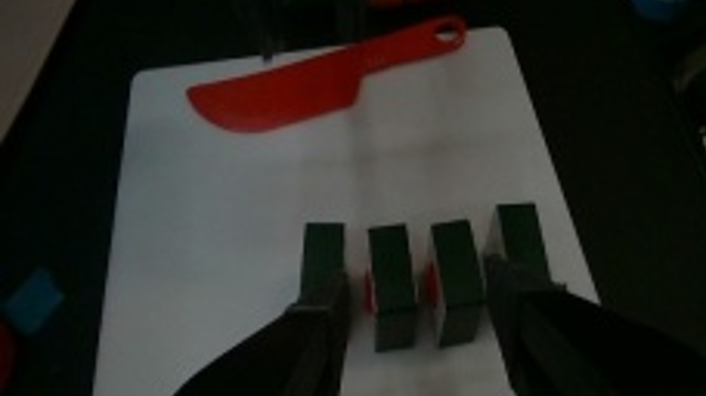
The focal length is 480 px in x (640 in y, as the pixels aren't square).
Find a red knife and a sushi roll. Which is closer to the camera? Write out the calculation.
Red knife: pixel (314, 91), depth ≈ 30.8 cm
Sushi roll: pixel (456, 273), depth ≈ 21.8 cm
Compare the depths: 21.8 < 30.8
Closer: sushi roll
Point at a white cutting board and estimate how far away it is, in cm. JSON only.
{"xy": [221, 215], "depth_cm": 26.9}
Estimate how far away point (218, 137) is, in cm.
29.2
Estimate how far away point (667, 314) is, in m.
0.260
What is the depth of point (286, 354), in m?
0.095
